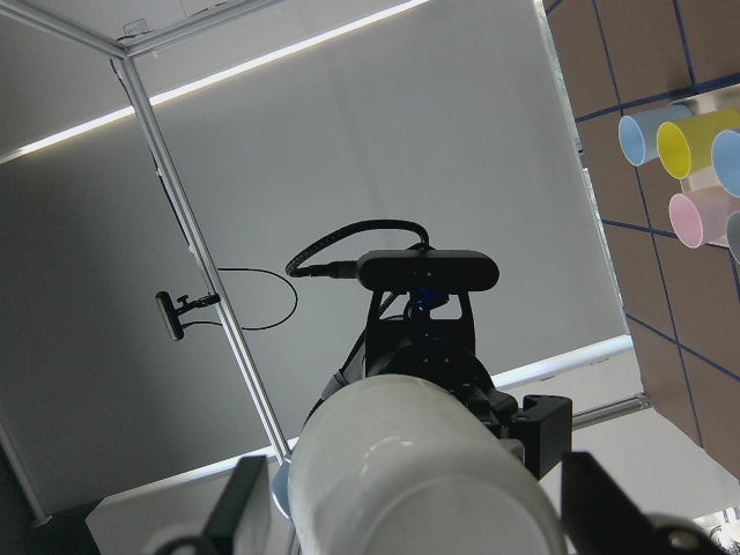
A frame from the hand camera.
Seen from the camera, pixel (38, 174) lies at a depth of 2.42 m.
The 3D distance between pixel (26, 434) and pixel (45, 442) comes to 0.11 m.
Between pixel (26, 434) and pixel (167, 295), the one more in the foreground is pixel (167, 295).
